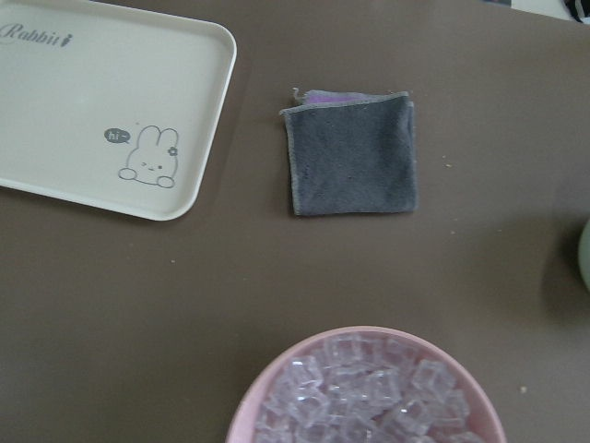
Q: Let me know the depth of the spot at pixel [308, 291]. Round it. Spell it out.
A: Sixteen inches
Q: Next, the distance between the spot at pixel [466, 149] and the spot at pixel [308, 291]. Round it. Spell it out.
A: Nine inches
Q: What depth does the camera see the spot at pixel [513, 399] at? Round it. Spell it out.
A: Fifteen inches
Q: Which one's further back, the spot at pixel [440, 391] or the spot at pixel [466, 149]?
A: The spot at pixel [466, 149]
